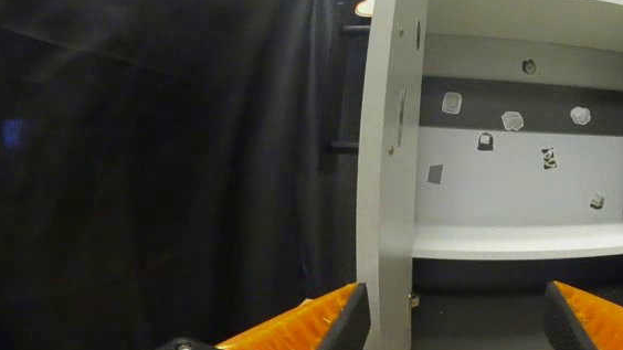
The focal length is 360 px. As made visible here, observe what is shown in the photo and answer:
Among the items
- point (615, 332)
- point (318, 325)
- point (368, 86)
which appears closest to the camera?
point (615, 332)

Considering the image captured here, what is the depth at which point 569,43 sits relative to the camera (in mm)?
520

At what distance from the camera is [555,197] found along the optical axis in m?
0.577

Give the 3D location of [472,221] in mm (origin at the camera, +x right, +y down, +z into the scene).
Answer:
(311, 112, 644)

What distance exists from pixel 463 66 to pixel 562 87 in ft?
0.710

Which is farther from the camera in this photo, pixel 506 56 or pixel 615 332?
pixel 506 56

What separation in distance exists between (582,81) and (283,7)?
0.819 metres

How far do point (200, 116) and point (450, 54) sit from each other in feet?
1.741

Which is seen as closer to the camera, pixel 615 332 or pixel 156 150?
pixel 615 332

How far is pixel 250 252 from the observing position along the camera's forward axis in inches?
34.83

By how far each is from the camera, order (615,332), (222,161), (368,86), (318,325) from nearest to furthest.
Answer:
1. (615,332)
2. (318,325)
3. (368,86)
4. (222,161)

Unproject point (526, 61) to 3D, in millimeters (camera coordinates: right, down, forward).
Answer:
(418, -260, 572)

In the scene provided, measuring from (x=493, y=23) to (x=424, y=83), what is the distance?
0.194 metres

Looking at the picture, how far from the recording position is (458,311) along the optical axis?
0.580 meters

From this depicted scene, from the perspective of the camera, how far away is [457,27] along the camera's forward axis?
572mm

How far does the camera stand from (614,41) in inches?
17.32

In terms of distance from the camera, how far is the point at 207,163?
2.422 ft

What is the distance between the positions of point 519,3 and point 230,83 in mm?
621

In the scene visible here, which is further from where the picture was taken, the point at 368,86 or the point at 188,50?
the point at 188,50

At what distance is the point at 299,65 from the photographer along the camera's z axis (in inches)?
39.83

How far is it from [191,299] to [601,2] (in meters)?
0.965

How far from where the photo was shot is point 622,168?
0.514m

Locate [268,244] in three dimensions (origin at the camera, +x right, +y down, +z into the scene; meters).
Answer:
(-0.123, 0.205, 0.923)
